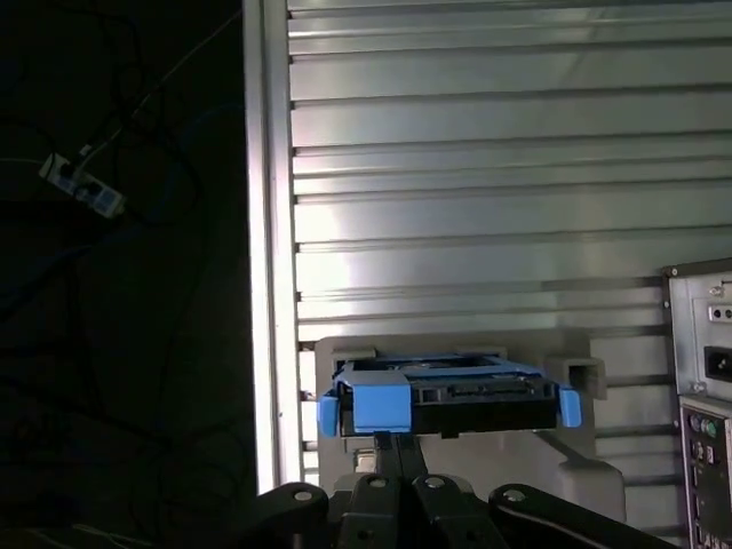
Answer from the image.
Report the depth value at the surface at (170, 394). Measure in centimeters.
About 117.5 cm.
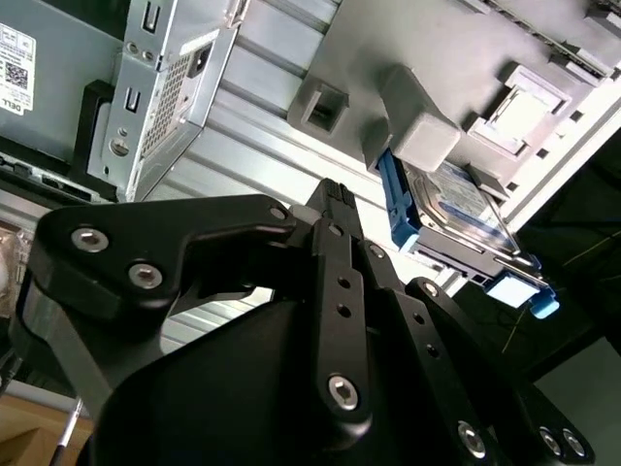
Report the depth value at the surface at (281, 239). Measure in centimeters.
About 11.3 cm.
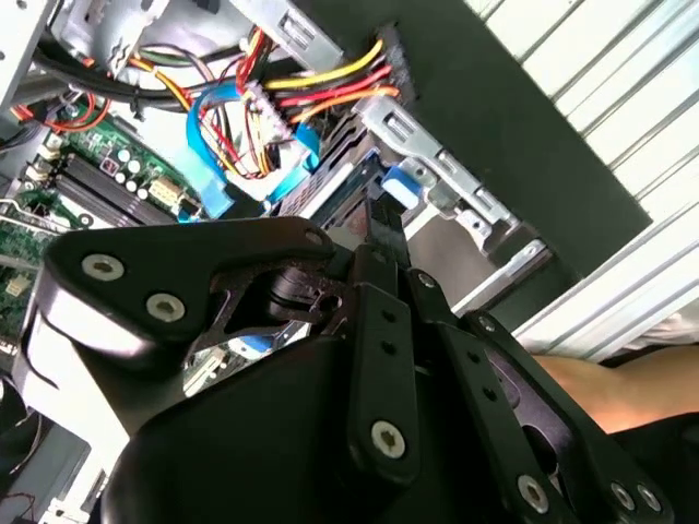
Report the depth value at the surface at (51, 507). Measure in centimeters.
About 33.6 cm.
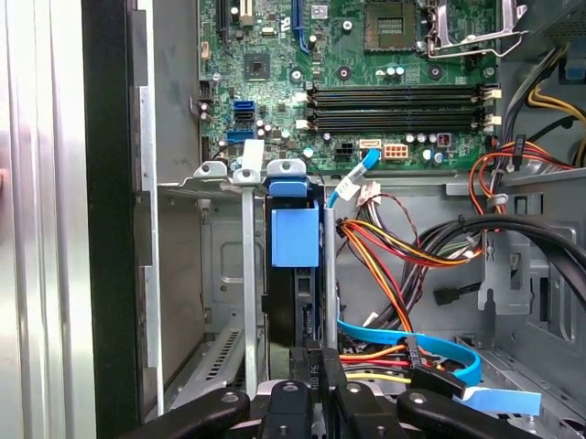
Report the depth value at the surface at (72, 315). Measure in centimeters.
About 33.6 cm.
